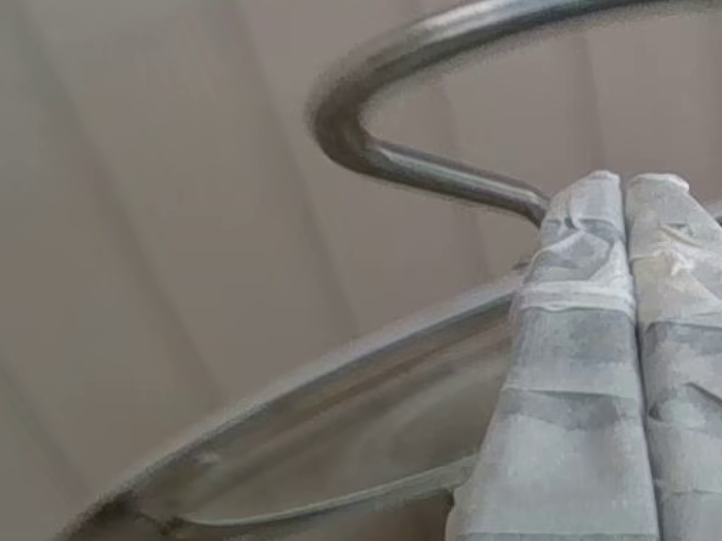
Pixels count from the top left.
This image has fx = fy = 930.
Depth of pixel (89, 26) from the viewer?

387 millimetres.

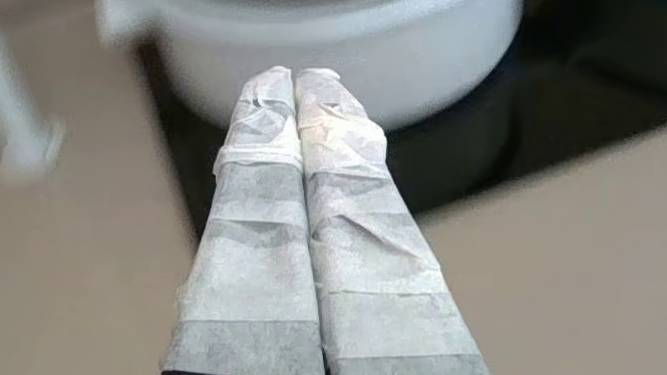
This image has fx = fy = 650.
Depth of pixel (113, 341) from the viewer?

415 millimetres.

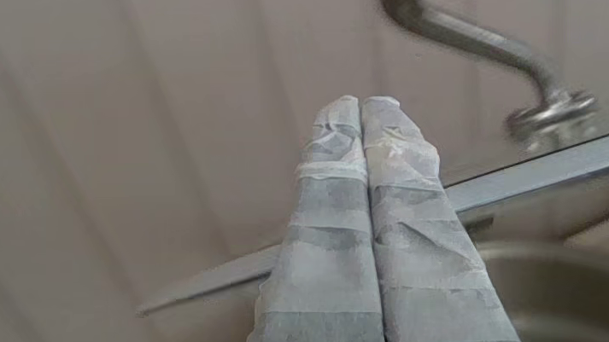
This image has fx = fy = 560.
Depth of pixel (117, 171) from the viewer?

364 millimetres.

